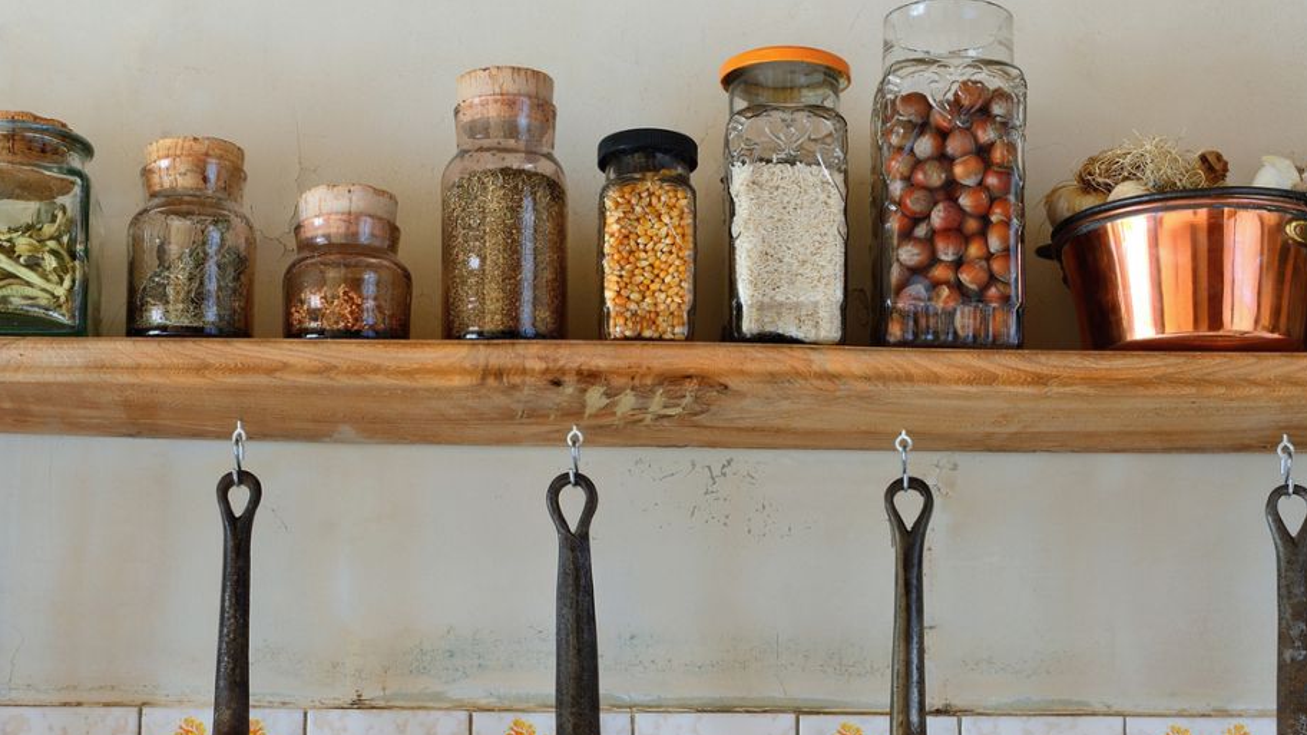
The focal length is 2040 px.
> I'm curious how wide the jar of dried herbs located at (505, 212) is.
7.0 cm or so.
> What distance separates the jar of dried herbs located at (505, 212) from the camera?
Looks like 115.0 cm.
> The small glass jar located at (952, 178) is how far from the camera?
That's 114.5 cm.
